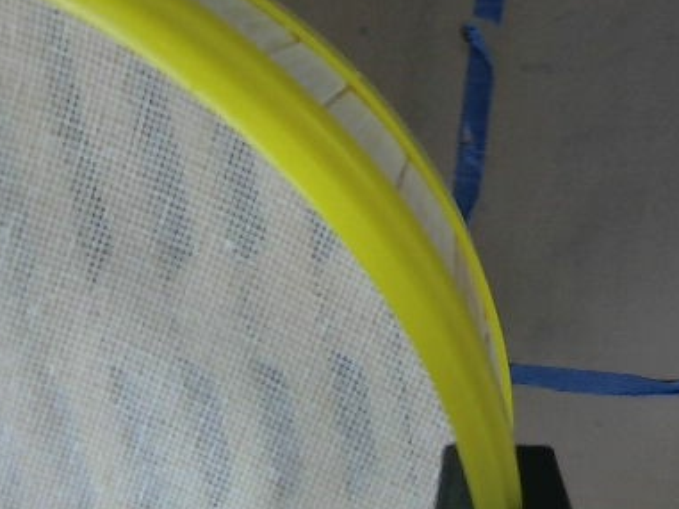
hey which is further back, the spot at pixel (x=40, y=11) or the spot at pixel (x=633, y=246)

spot at pixel (x=633, y=246)

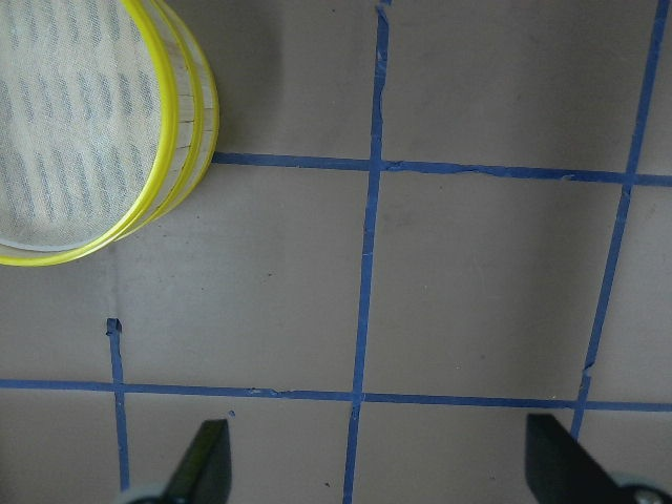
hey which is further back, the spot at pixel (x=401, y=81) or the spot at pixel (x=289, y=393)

spot at pixel (x=289, y=393)

